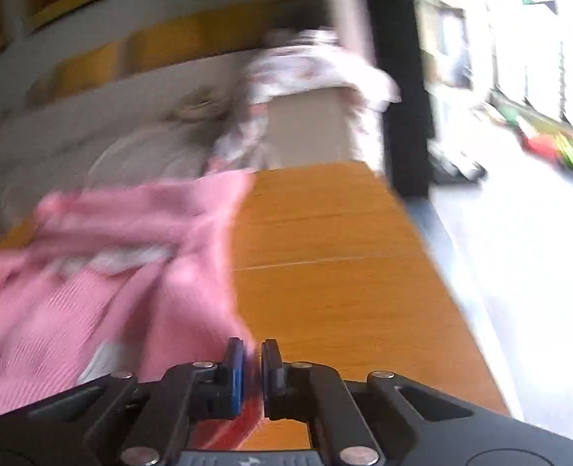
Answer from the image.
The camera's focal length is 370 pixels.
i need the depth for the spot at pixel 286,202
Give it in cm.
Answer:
In camera coordinates, the spot at pixel 286,202 has a depth of 43 centimetres.
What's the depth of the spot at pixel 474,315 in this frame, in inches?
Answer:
Along the camera's viewing axis, the spot at pixel 474,315 is 36 inches out.
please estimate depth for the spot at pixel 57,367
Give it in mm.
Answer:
From the viewpoint of this photo, the spot at pixel 57,367 is 207 millimetres away.
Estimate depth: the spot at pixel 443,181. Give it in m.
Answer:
The camera is separated from the spot at pixel 443,181 by 1.68 metres.
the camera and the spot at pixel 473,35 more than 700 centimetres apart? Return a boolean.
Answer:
false
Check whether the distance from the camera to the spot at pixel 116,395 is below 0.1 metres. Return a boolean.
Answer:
true
